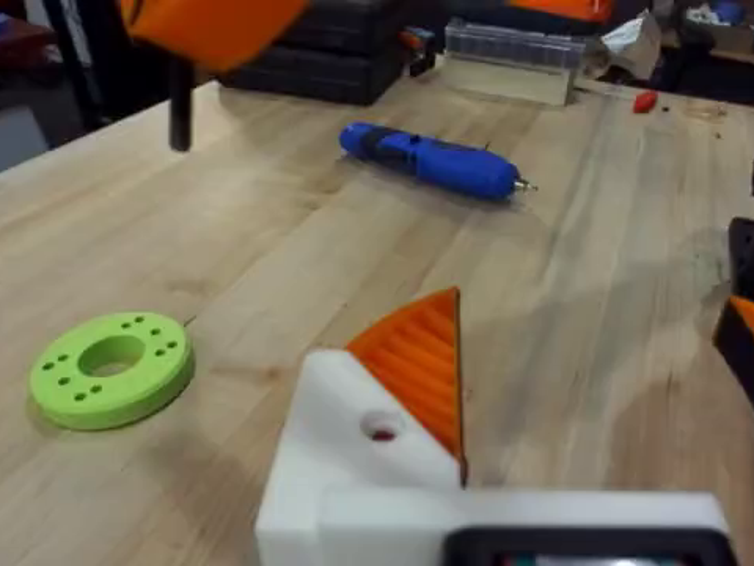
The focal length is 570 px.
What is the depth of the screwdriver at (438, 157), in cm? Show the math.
Actual span ≈ 4.3 cm
Edges: (432, 183), (443, 142)
Apparent span = √((443 - 432)² + (183 - 142)²) = 42 px
Distance = focal length · actual span / apparent span = 570 · 4.3 / 42 = 58.4 cm
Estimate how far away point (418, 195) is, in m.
0.59
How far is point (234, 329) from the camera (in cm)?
41.4
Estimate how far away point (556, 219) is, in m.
0.57
